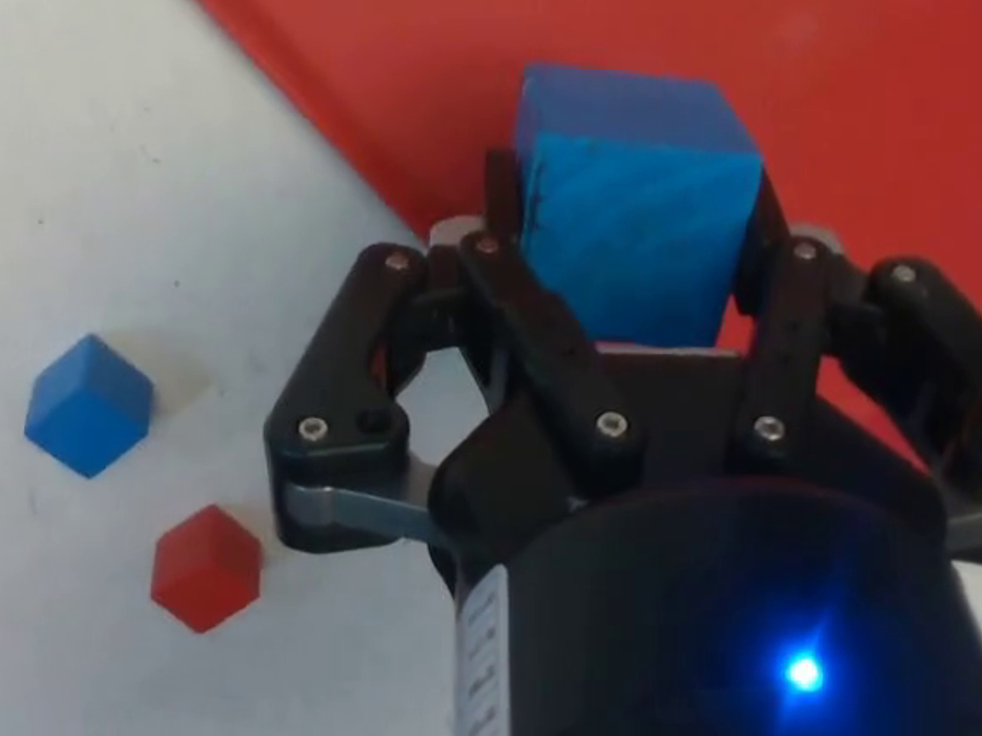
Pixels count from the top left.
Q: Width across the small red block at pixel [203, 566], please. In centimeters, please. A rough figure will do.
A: 4 cm
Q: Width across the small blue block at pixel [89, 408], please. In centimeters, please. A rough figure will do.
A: 4 cm
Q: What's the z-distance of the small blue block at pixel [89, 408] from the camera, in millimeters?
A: 334 mm
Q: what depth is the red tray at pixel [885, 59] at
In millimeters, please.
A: 337 mm
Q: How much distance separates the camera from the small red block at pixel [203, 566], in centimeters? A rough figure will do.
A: 37 cm
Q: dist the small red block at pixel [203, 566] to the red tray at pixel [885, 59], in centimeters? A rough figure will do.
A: 28 cm
